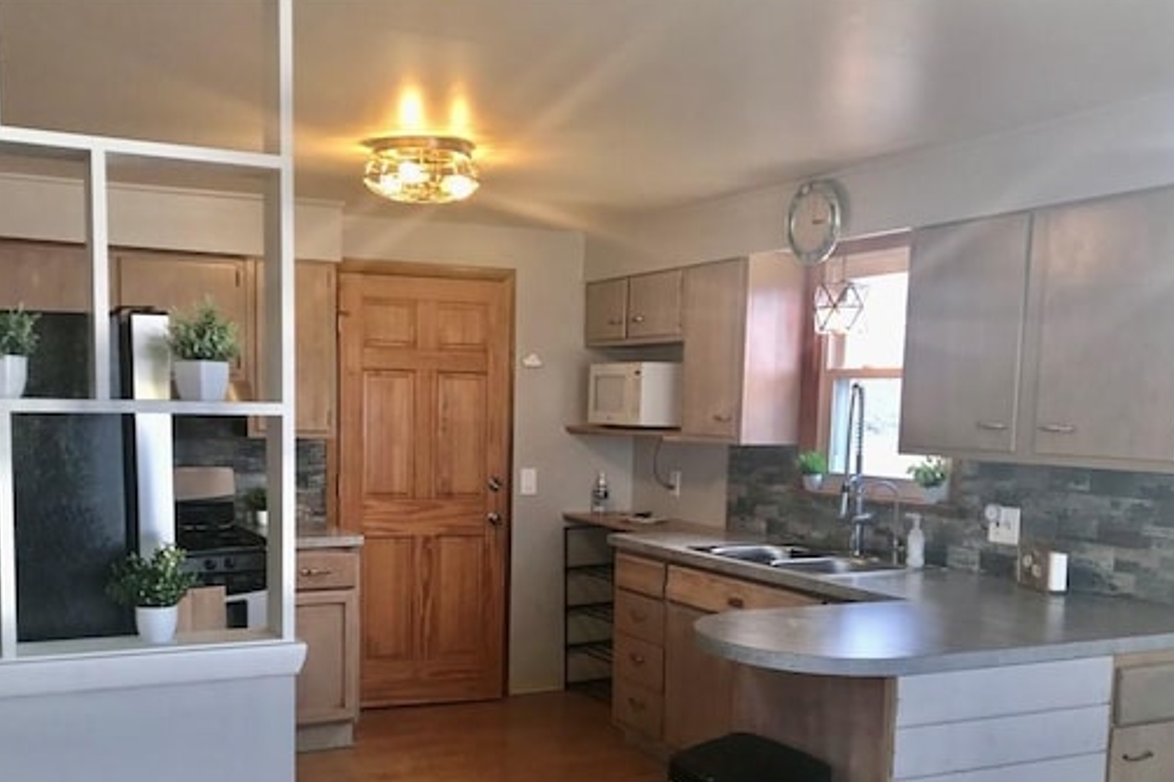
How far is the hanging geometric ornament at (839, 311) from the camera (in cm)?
439.8
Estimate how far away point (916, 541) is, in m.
4.176
